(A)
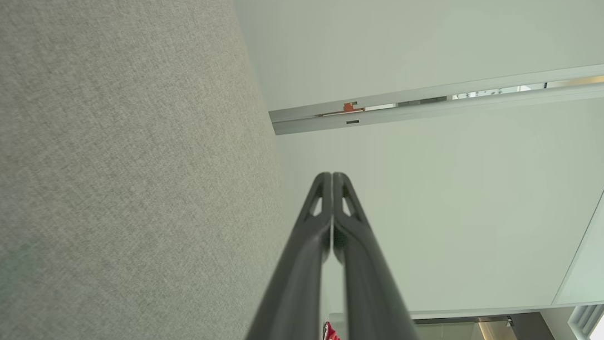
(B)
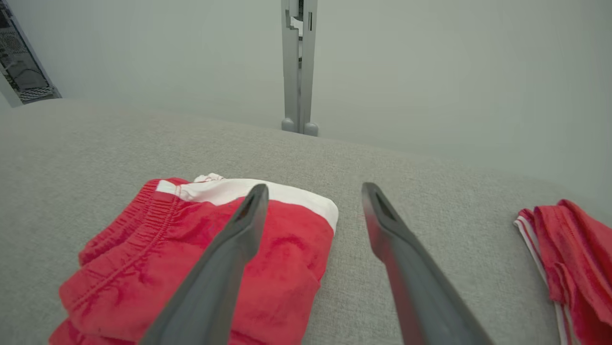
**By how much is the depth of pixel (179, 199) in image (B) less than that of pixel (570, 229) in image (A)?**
24.7 inches

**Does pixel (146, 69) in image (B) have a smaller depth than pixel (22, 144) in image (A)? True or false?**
False

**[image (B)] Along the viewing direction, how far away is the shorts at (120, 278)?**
5.4 inches

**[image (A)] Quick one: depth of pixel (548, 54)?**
22.6 inches

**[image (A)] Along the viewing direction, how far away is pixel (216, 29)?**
11.8 inches

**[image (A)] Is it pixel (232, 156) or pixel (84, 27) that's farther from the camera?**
Pixel (232, 156)

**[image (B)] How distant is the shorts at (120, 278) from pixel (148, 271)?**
0.6 inches

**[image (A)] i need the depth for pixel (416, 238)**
36.8 inches

